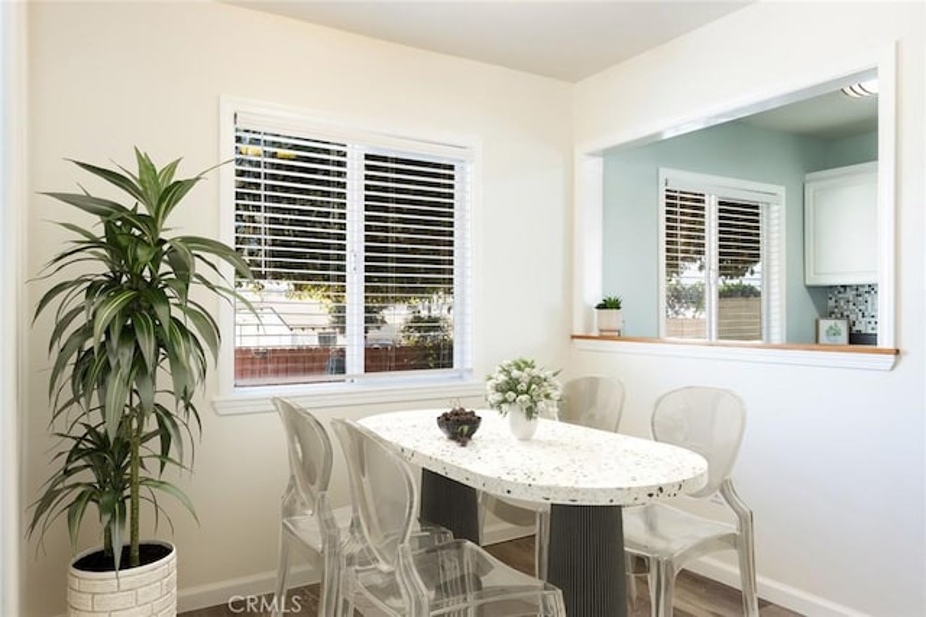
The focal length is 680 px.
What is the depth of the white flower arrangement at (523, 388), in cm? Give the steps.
Opposite edges: (486, 389), (560, 389)
Actual span ~ 25.7 cm
Span in pixels = 560 - 486 = 74 px
Distance = focal length * actual span / span in pixels = 680 * 25.7 / 74 = 236.2 cm
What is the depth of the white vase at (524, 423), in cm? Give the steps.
Opposite edges: (521, 408), (521, 440)
Actual span ~ 11.3 cm
Span in pixels = 440 - 408 = 32 px
Distance = focal length * actual span / span in pixels = 680 * 11.3 / 32 = 240.1 cm
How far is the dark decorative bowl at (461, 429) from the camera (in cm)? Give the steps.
Opposite edges: (436, 421), (481, 421)
Actual span ~ 15.5 cm
Span in pixels = 481 - 436 = 45 px
Distance = focal length * actual span / span in pixels = 680 * 15.5 / 45 = 234.2 cm
